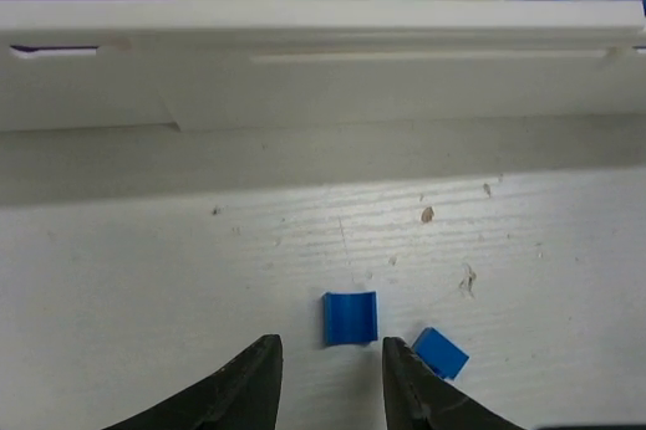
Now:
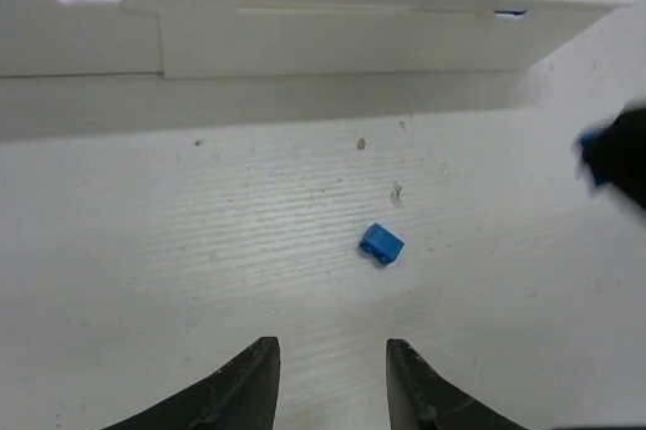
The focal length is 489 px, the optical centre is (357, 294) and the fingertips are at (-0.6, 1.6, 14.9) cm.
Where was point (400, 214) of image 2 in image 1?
[470, 311]
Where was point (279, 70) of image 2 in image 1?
[325, 119]
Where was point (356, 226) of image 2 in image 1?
[407, 327]
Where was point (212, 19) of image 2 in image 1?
[214, 69]
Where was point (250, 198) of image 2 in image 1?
[273, 284]
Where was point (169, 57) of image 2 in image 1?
[178, 111]
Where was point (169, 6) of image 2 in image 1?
[151, 59]
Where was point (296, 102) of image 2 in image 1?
[347, 158]
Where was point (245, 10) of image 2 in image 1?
[261, 58]
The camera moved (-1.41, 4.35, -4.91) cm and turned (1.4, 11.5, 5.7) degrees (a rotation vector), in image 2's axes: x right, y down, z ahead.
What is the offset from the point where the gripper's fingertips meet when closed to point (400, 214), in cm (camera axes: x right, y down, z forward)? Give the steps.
In image 1: (470, 311)
Lens distortion: small
Corrected for the turn = (470, 311) rotated by (-1.4, -11.5, -5.7) degrees = (372, 316)
Shift in y = 316 - 214 = 102 px
Pixels from centre = 316 - 294 = 22 px
Depth = (focal length * move down - pixels from centre * move ahead) / shift = (489 * 4.35 - 22 * (-4.91)) / 102 = (2127.15 - (-108.02)) / 102 = 2235.17 / 102 = 21.9 cm
Right of the camera = (x - centre x) * depth / focal length = (400 - 357) * 21.9 / 489 = 1.9 cm
Down from the camera = (y - centre y) * depth / focal length = (214 - 294) * 21.9 / 489 = -3.6 cm
Offset = (right, down, depth) - fingertips = (1.9, -3.6, 21.9) - (-0.6, 1.6, 14.9) = (2.5, -5.2, 7.0) cm
Would the fingertips close on that exact spot? no
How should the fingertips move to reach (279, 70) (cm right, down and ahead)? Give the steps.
In image 1: (325, 119)
Lens distortion: small
Corrected for the turn = (325, 119) rotated by (-1.4, -11.5, -5.7) degrees = (207, 135)
Shift in x = 207 - 279 = -72 px
Pixels from centre = 207 - 357 = -150 px
Depth = (focal length * move right - pixels from centre * move ahead) / shift = (489 * (-1.41) - (-150) * (-4.91)) / (-72) = (-689.49 - 736.5) / (-72) = -1425.99 / (-72) = 19.8 cm
Right of the camera = (x - centre x) * depth / focal length = (279 - 357) * 19.8 / 489 = -3.2 cm
Down from the camera = (y - centre y) * depth / focal length = (70 - 294) * 19.8 / 489 = -9.1 cm
Offset = (right, down, depth) - fingertips = (-3.2, -9.1, 19.8) - (-0.6, 1.6, 14.9) = (-2.6, -10.7, 4.9) cm
Would the fingertips close on that exact spot? no
